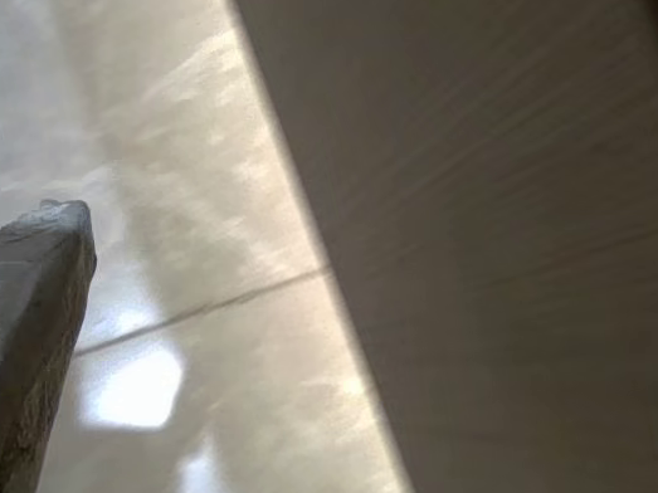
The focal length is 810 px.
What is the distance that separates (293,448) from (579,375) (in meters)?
0.391

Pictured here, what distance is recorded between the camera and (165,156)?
1.971 ft

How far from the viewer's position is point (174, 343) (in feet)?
1.892

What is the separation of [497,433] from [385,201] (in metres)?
0.094

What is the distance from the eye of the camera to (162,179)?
0.597m

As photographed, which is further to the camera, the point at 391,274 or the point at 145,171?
the point at 145,171

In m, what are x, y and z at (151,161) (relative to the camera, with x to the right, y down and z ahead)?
(-0.130, -0.062, 0.597)

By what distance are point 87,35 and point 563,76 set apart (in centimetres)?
48.8

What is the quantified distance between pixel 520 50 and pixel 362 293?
0.601ft

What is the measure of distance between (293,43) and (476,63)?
0.483 ft

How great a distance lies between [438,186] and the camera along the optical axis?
26.4cm

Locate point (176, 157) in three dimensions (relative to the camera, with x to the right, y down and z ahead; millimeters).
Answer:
(-113, -65, 603)

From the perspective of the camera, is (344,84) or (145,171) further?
(145,171)

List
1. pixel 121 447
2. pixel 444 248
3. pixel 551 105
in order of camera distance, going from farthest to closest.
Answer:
pixel 121 447
pixel 444 248
pixel 551 105

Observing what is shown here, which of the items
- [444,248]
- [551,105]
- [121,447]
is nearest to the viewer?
[551,105]

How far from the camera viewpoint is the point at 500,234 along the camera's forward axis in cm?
23.7

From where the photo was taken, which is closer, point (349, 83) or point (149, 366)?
point (349, 83)

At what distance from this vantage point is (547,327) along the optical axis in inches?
8.99

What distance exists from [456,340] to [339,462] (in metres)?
0.329

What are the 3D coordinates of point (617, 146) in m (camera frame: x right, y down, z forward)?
(0.063, -0.022, 0.179)

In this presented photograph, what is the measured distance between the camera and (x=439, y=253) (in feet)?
0.917

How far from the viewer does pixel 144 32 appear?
2.014 ft

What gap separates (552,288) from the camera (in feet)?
0.721
